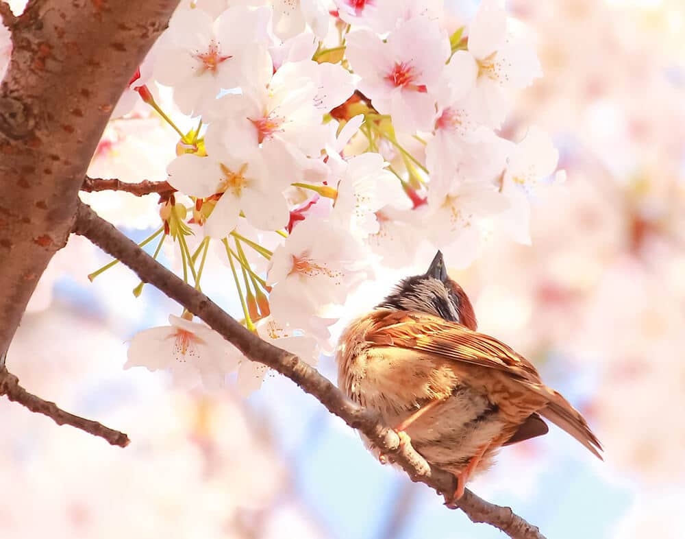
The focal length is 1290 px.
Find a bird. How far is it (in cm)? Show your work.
Pixel: (446, 378)
Edge pixels: (356, 319), (601, 459)
Apparent span = √((601 - 356)² + (459 - 319)²) = 282 px
Actual span ≈ 10.7 cm
Depth = focal length · actual span / apparent span = 1290 · 10.7 / 282 = 48.9 cm
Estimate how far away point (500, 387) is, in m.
0.48
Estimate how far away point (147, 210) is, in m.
0.42
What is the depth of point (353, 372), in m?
0.52
